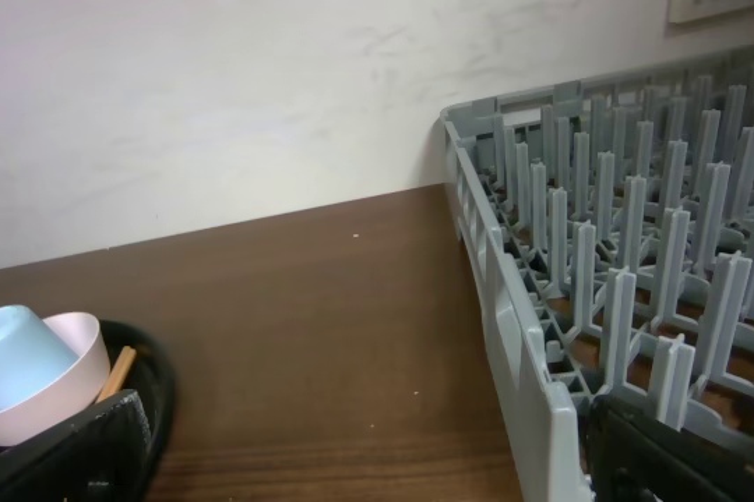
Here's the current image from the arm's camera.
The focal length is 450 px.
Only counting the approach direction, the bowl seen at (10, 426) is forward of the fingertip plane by 0.161m.
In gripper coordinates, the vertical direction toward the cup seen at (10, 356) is down.
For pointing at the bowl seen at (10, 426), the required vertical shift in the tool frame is down.
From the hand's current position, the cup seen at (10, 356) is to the left.
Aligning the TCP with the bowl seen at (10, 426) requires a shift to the left.
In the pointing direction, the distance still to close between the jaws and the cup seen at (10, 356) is 0.186m.
